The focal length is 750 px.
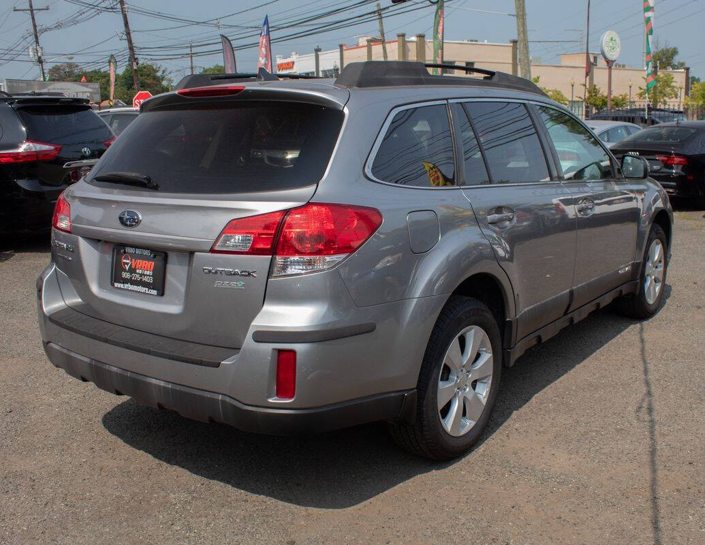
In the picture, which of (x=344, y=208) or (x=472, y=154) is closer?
(x=344, y=208)

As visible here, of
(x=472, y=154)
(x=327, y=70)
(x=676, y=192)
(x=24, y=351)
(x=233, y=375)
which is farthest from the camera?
(x=327, y=70)

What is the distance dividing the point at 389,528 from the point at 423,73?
7.30 ft

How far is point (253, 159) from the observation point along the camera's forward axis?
315 centimetres

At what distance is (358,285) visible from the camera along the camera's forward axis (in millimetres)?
2955

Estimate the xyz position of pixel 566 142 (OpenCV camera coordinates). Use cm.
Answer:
(139, -84, 486)

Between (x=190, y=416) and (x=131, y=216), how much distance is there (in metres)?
0.89

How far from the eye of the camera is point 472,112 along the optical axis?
4012 mm

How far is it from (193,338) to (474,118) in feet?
6.41

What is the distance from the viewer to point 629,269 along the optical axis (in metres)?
5.56

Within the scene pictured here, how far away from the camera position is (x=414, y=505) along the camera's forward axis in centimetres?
326

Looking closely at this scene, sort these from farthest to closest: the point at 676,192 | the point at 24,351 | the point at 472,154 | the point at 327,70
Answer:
1. the point at 327,70
2. the point at 676,192
3. the point at 24,351
4. the point at 472,154

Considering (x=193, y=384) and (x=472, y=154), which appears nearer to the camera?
(x=193, y=384)

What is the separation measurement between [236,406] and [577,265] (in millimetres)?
2603

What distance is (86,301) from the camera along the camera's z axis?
344 cm

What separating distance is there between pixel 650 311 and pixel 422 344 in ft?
11.9

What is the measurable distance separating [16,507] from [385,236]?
6.49 feet

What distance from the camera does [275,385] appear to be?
288 centimetres

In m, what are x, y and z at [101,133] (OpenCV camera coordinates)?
(-3.08, -1.71, 9.22)

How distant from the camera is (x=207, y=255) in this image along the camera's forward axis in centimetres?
296

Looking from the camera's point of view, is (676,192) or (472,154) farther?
(676,192)

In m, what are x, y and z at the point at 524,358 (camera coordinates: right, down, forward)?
(1.20, 0.60, 5.24)

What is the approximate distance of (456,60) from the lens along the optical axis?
199 ft
